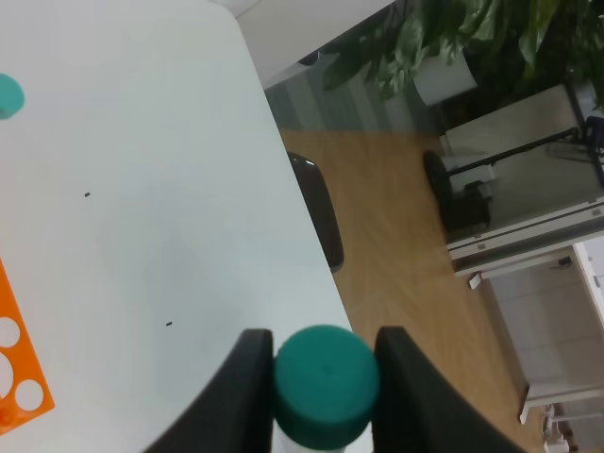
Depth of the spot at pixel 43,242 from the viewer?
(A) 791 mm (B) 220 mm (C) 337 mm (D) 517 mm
C
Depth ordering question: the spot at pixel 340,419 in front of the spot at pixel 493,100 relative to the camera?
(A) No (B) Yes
B
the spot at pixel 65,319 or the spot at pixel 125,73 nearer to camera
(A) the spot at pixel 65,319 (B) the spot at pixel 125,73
A
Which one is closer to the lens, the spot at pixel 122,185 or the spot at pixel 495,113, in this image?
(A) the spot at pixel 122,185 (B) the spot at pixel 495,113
A
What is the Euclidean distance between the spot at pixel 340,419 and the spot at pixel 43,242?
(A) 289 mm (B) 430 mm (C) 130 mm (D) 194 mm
A
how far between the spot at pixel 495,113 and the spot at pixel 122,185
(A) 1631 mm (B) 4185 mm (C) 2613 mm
B
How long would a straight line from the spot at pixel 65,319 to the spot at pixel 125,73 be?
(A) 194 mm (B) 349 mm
A
